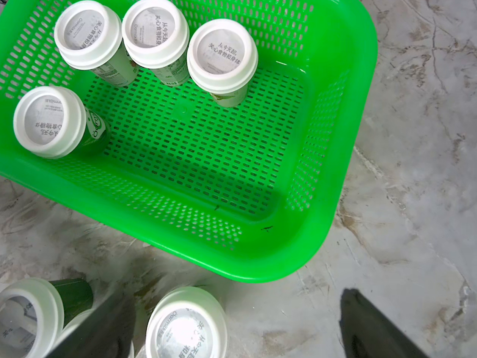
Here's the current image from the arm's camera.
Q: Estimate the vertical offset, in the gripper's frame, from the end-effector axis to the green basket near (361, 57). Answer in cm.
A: 6.1cm up.
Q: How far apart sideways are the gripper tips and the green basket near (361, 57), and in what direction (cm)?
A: 10.8cm to the right.
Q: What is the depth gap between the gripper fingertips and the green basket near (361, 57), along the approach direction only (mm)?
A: 179mm.
